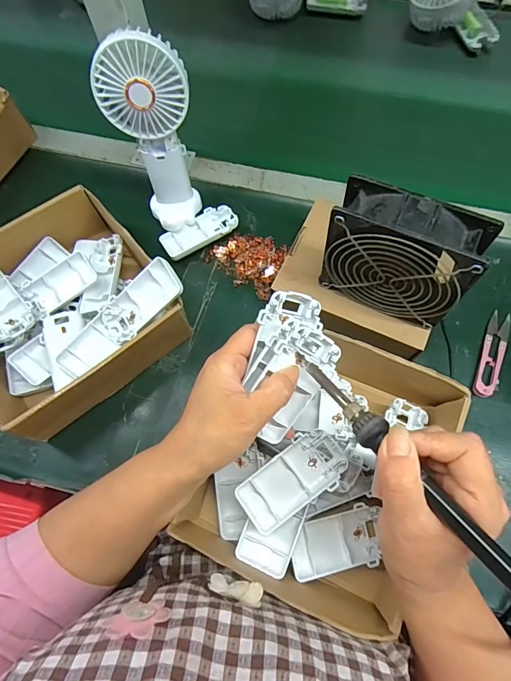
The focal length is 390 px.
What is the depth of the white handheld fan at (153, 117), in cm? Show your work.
Opposite edges: (110, 33), (201, 210)
Real size ≈ 21.3 cm
Size in the image = √((201 − 110)² + (210 − 33)²) = 199 px
Distance = focal length × real size / size in the image = 390 × 21.3 / 199 = 41.7 cm
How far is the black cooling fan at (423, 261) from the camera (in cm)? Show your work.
Opposite edges: (330, 215), (487, 269)
Real size ≈ 14.4 cm
Size in the image = √((487 − 330)² + (269 − 215)²) = 166 px
Distance = focal length × real size / size in the image = 390 × 14.4 / 166 = 33.8 cm
